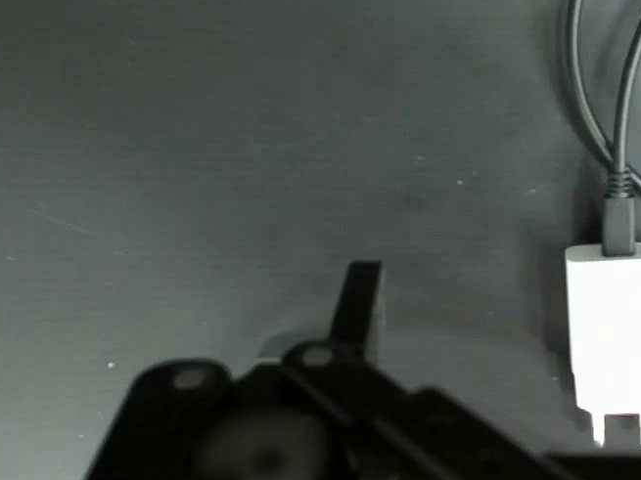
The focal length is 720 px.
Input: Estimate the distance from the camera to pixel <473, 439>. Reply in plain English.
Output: Around 88 mm.
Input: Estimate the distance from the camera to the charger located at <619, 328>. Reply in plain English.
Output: Around 260 mm.
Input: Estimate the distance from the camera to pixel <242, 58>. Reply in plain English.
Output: Around 294 mm.
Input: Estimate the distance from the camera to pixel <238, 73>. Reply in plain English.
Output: Around 296 mm.
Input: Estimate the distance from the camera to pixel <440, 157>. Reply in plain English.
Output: Around 283 mm.
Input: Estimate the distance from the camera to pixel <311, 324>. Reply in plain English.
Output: Around 321 mm.
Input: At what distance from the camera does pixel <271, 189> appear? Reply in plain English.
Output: The camera is 307 mm from pixel <271, 189>.
